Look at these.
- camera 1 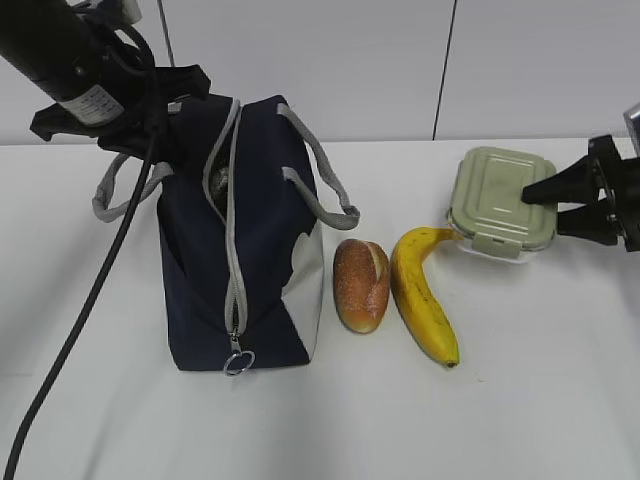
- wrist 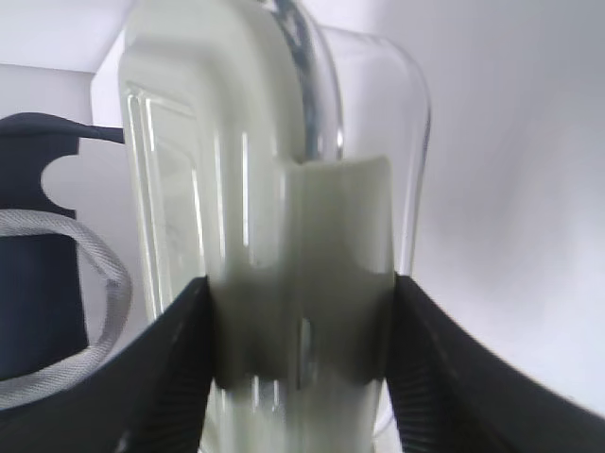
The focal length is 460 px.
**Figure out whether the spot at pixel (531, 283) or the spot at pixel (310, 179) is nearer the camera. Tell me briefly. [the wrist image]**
Closer: the spot at pixel (310, 179)

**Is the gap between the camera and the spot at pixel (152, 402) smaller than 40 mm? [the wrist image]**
No

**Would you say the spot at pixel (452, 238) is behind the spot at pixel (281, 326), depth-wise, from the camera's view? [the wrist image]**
Yes

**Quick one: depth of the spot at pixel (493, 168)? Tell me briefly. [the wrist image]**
180 mm.

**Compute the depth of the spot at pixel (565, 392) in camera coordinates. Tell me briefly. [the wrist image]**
Somewhere near 164 mm.

